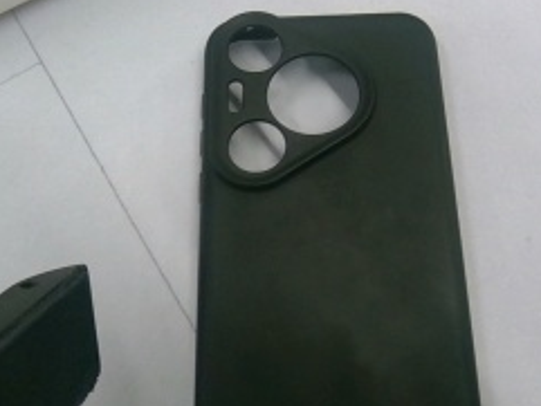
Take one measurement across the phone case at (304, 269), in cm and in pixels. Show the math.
True size ≈ 7.7 cm
Endpoints: (198, 269), (463, 269)
Size in the image = 463 - 198 = 265 px
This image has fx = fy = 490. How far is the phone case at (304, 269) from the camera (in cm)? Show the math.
Depth = focal length · true size / size in the image = 490 · 7.7 / 265 = 14.2 cm
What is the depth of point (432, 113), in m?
0.15
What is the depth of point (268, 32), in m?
0.17
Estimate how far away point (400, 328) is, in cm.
13.8
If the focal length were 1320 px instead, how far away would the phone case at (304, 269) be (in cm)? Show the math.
Depth = focal length · true size / size in the image = 1320 · 7.7 / 265 = 38.4 cm
